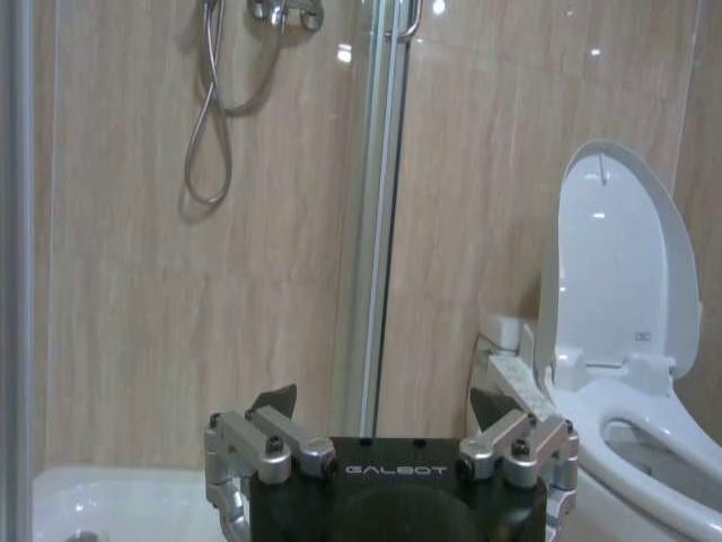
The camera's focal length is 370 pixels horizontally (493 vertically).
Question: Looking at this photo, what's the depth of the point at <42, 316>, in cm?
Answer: 90.1 cm

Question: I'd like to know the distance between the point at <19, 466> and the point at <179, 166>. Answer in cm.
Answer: 77.4 cm

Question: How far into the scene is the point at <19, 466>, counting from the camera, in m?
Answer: 0.315 m

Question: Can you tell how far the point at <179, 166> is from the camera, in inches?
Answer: 38.6 in

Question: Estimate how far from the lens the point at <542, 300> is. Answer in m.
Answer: 0.885 m

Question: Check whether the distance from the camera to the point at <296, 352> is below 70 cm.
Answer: Nope

